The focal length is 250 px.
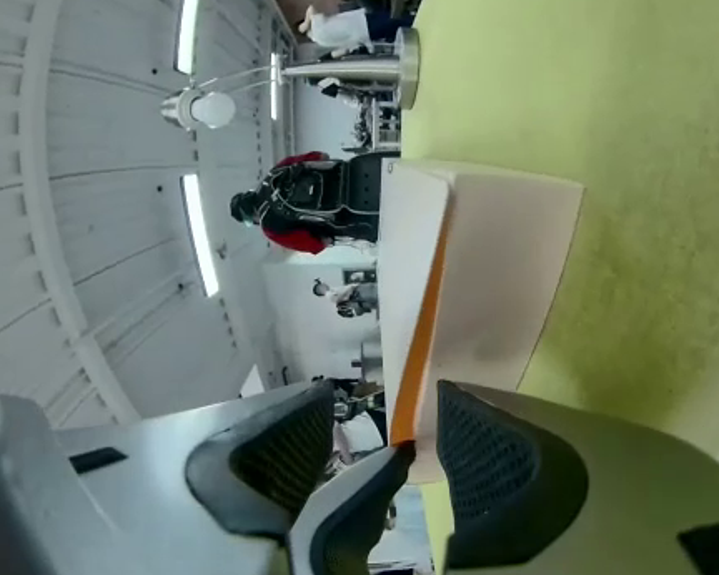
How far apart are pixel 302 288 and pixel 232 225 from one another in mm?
1683

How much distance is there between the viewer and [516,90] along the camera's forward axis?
0.340 ft

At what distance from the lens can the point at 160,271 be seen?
2186 mm

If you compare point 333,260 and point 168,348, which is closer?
point 168,348

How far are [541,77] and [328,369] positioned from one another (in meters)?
5.696

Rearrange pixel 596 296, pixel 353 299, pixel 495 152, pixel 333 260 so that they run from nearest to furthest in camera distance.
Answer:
pixel 596 296 → pixel 495 152 → pixel 353 299 → pixel 333 260

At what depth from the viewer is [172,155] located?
214.0 cm

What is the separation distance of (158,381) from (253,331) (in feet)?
7.188

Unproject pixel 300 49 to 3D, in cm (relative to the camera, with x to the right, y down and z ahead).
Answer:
(-150.5, -545.6, 431.3)

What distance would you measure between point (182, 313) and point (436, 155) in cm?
309.4

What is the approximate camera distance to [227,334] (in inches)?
136.32

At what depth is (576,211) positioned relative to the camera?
7.9 cm

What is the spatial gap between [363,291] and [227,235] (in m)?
2.167

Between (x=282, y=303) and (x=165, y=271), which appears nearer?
(x=165, y=271)

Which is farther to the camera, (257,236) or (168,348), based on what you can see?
(257,236)

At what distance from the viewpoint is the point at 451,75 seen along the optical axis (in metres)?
0.192

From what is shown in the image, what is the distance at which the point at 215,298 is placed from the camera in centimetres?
319.2

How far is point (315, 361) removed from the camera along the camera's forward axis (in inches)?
209.34

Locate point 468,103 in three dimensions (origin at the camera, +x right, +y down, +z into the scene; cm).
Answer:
(9.1, -15.6, 16.9)

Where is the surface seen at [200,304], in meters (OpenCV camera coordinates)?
(-1.947, 0.241, 2.860)

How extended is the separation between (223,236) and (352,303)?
2.074m

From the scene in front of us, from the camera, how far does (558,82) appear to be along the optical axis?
7.2cm

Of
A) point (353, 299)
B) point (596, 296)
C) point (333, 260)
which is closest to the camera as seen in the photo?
point (596, 296)
